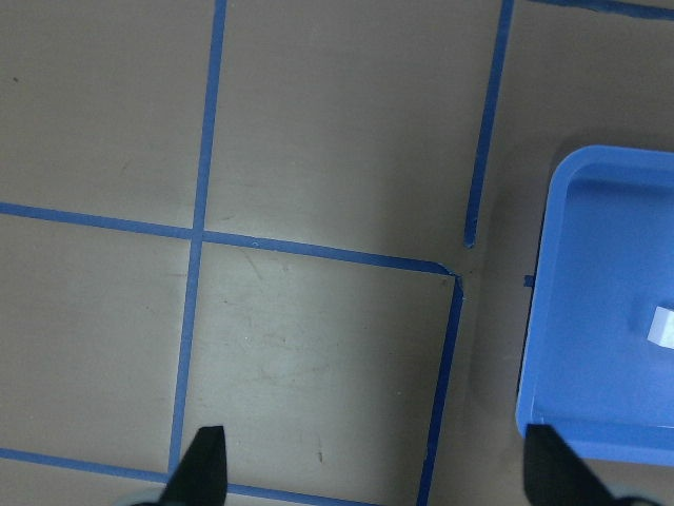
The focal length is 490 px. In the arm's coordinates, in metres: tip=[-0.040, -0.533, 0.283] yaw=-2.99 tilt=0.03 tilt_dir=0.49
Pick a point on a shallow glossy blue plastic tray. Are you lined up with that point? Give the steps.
Shallow glossy blue plastic tray: at (595, 380)
Where the gripper would land: (361, 282)
Gap right in the image ≈ 0.215 m
Gap up in the image ≈ -0.091 m
Image right, in the arm's axes = (cos(yaw), sin(yaw)) = (cos(-2.99), sin(-2.99)) = (-0.989, -0.151)
Image up, in the arm's axes = (-sin(yaw), cos(yaw)) = (0.151, -0.989)
Move = gap right × image right + gap up × image up = 0.215 × (-0.989, -0.151) + (-0.091) × (0.151, -0.989) = (-0.226, 0.058) m
New position = tip + move = (-0.040, -0.533) + (-0.226, 0.058) = (-0.266, -0.475) m
Length of the move = √((-0.226)² + 0.058²) = 0.233 m
Lined up (within 0.02 m)? 0.233 ≥ 0.02, so no
